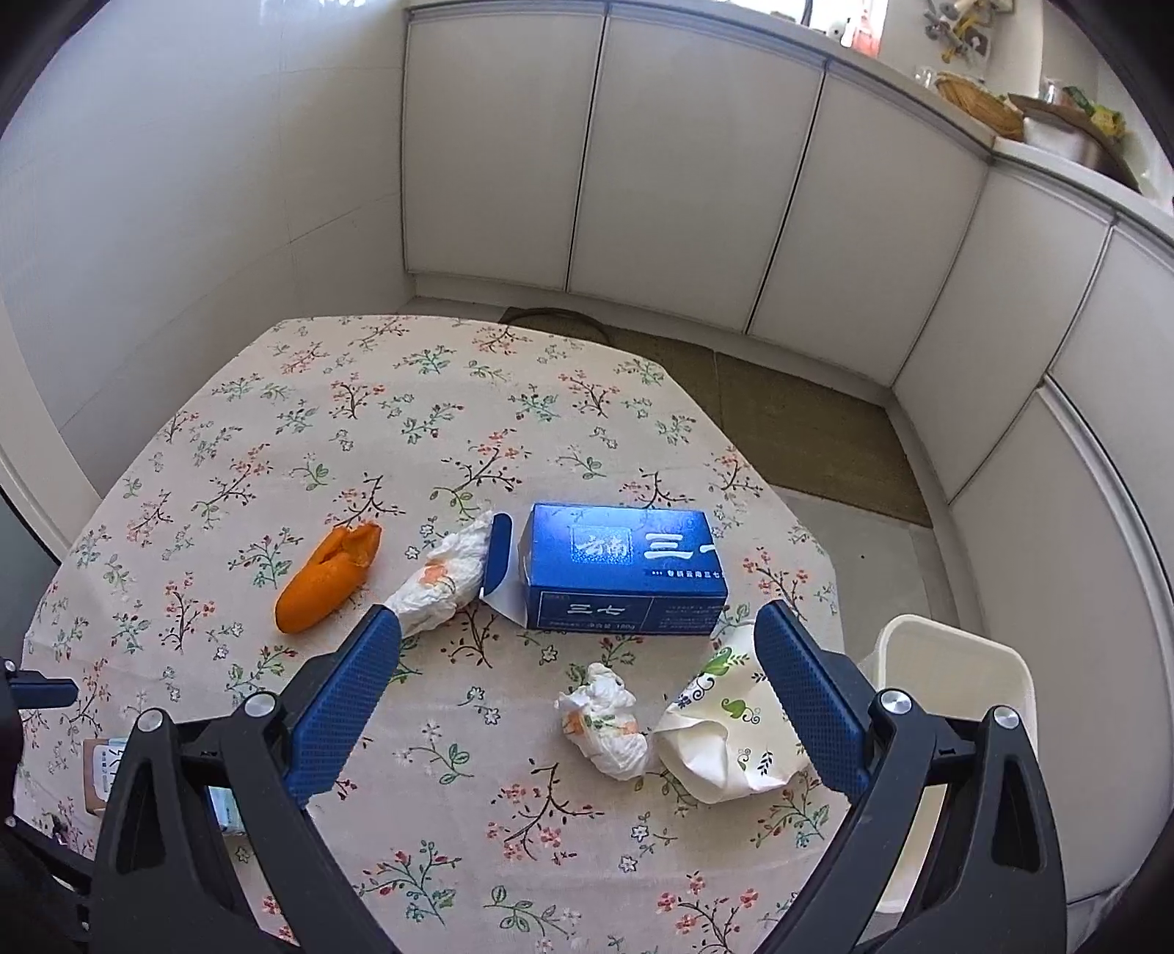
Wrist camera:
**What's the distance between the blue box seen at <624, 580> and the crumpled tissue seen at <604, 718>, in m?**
0.070 m.

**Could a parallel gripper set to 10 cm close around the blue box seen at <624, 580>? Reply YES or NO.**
YES.

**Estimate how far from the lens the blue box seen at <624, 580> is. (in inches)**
8.9 in.

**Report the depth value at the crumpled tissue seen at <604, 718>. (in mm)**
189 mm.

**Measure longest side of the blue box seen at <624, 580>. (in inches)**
4.3 in.

